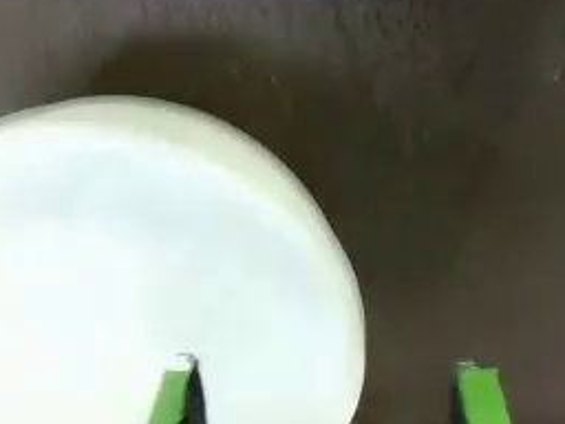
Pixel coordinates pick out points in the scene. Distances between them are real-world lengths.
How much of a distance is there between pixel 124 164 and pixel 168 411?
0.047 meters

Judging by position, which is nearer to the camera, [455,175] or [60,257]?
[60,257]

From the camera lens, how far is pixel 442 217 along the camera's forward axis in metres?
0.211

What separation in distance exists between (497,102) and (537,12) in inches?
0.99

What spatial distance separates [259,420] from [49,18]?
0.111m

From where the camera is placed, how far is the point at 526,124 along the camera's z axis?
193 millimetres

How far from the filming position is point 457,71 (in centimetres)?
18.8

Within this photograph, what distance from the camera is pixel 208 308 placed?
16.8 centimetres

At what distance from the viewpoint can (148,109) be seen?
158mm

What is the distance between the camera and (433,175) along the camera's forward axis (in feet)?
0.671

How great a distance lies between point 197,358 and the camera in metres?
0.176

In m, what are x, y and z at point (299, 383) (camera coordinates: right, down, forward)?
(0.004, 0.038, 0.176)

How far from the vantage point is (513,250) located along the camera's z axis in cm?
21.5

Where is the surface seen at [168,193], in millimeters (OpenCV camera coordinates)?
(-22, -4, 153)

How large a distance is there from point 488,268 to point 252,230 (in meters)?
0.091

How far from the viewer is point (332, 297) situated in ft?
0.530

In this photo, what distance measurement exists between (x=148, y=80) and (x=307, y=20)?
0.144ft

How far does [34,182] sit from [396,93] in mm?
89

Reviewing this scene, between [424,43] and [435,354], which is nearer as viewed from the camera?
[424,43]

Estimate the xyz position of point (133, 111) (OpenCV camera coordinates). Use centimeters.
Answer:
(-3.0, -2.0, 15.6)
